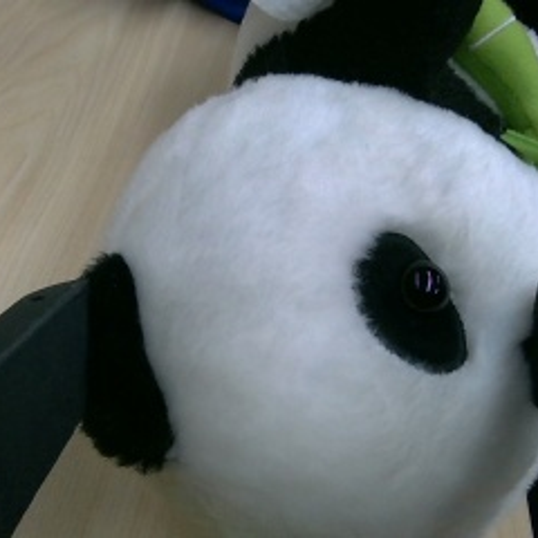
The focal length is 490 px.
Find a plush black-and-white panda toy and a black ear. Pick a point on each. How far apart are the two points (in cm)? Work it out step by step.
Plush black-and-white panda toy: pixel (341, 236), depth ≈ 8.8 cm
Black ear: pixel (126, 424), depth ≈ 9.1 cm
Gap in the image plane ≈ 5.3 cm
Depth gap = 9.1 - 8.8 = 0.3 cm
Straight-line distance = sqrt(gap in the image plane^2 + depth gap^2) = sqrt(5.3^2 + 0.3^2) = 5.3 cm
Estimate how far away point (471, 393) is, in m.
0.085
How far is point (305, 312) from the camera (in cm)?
9.1
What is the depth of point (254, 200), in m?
0.098
